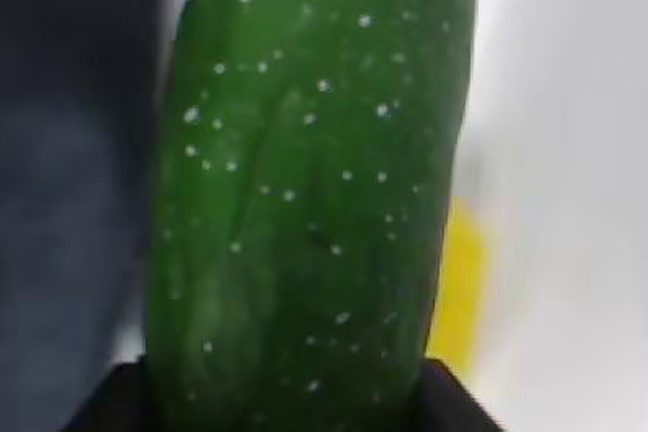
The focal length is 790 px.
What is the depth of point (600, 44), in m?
0.197
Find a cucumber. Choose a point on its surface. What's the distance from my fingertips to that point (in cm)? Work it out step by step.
Where the fingertips would meet: pixel (274, 410), depth ≈ 12.1 cm
Cucumber: pixel (311, 256), depth ≈ 9.6 cm
Forward = object depth - fingertip depth = 9.6 - 12.1 = -2.5 cm
Right of the fingertips ≈ 0.5 cm
Down from the fingertips ≈ -2.4 cm
Total distance = √(forward² + right² + down²) = √((-2.5)² + 0.5² + (-2.4)²) = 3.5 cm
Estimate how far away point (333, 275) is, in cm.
9.6
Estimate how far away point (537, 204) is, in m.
0.205
